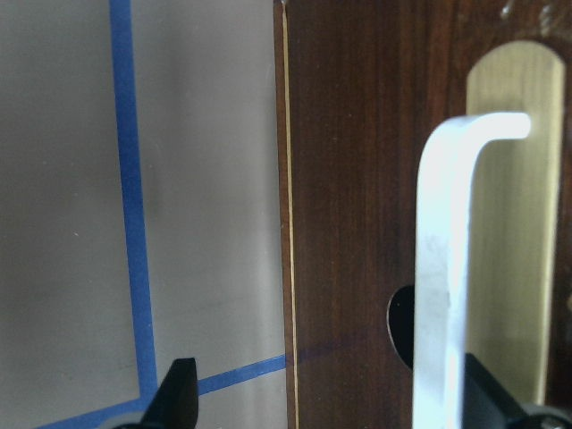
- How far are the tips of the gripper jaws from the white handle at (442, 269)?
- Around 7.0 centimeters to the white handle at (442, 269).
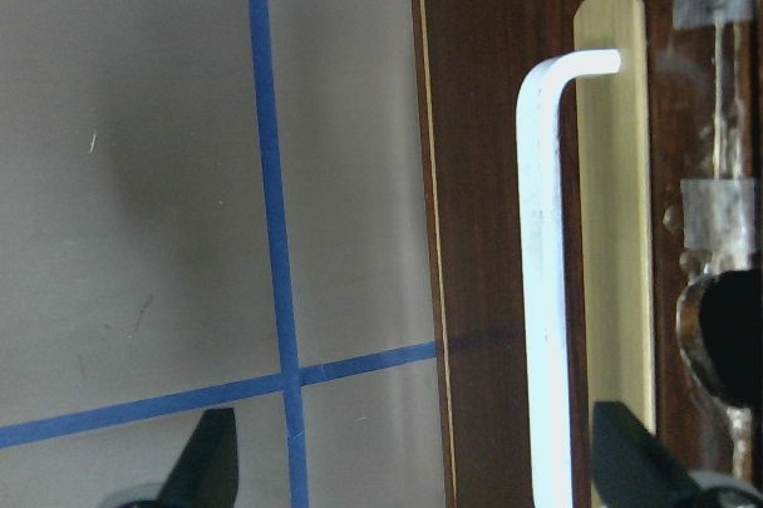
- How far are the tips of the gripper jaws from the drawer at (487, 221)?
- Around 13.9 centimeters to the drawer at (487, 221).
